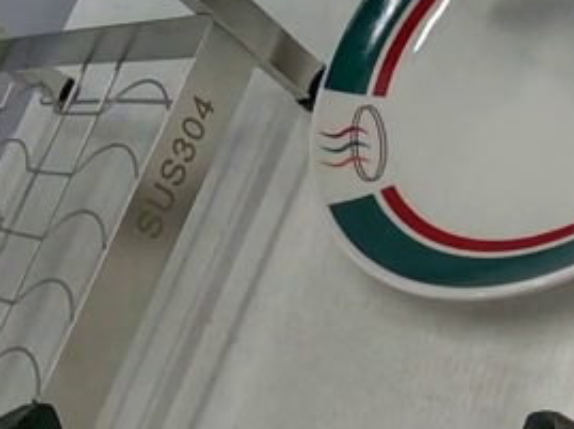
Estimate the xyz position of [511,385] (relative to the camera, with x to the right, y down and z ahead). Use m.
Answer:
(0.079, 0.060, 0.287)

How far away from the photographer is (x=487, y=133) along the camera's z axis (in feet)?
1.140

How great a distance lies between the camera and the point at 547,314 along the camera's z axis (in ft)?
0.952

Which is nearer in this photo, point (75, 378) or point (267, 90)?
point (75, 378)

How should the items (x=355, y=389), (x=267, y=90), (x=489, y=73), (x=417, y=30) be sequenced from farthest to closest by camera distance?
(x=267, y=90)
(x=417, y=30)
(x=489, y=73)
(x=355, y=389)

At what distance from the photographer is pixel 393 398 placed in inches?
12.47

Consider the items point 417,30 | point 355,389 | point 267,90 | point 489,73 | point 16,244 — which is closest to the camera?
point 355,389

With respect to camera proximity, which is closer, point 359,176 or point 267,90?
point 359,176

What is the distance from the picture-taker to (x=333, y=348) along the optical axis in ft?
1.145

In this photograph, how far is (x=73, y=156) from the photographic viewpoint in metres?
0.578

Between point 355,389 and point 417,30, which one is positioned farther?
point 417,30

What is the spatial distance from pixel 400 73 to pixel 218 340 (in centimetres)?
15.0

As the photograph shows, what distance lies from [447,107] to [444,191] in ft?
0.137

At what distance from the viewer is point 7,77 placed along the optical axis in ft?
1.917

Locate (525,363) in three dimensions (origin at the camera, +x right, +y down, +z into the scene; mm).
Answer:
(84, 52, 287)

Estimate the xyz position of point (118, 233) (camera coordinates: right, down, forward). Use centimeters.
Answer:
(-7.0, 0.9, 35.3)

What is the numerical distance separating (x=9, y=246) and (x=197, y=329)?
22.5cm

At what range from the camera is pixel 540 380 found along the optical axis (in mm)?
280

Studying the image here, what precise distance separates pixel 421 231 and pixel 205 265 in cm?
13.5

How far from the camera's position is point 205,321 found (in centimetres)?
41.2

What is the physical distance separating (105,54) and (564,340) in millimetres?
294

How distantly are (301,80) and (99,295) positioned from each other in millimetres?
148

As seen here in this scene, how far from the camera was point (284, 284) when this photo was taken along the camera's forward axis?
15.20 inches
